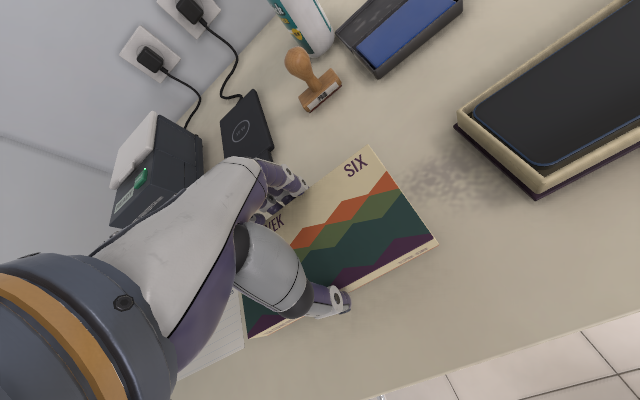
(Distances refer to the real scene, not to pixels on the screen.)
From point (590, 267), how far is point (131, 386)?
0.736ft

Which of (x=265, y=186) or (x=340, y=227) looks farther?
(x=340, y=227)

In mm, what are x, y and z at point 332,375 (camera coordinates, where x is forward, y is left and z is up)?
(198, -11, -151)

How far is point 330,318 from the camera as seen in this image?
215 mm

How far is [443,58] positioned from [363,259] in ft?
0.768

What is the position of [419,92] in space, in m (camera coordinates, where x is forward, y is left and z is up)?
(0.246, -0.107, 0.115)

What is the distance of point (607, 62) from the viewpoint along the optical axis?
0.494 ft

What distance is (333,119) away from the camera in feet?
0.996

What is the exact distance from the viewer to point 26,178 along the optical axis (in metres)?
0.529

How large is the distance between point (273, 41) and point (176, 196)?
19.90 inches

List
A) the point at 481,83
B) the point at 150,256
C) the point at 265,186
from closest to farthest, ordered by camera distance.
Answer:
1. the point at 150,256
2. the point at 265,186
3. the point at 481,83

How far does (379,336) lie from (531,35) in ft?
0.964

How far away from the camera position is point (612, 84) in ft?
0.477

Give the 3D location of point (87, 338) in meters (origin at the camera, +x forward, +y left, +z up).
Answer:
(0.046, 0.047, -0.028)

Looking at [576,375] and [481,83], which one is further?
[576,375]

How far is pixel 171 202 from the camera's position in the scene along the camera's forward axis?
3.65 inches

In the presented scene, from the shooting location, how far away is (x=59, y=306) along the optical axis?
0.047m

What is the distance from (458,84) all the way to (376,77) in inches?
3.68

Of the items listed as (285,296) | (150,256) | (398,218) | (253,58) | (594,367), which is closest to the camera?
(150,256)

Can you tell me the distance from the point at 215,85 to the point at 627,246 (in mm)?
693

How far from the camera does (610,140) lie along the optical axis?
0.468 feet

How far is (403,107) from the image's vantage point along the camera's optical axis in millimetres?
251

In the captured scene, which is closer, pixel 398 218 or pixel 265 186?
pixel 265 186
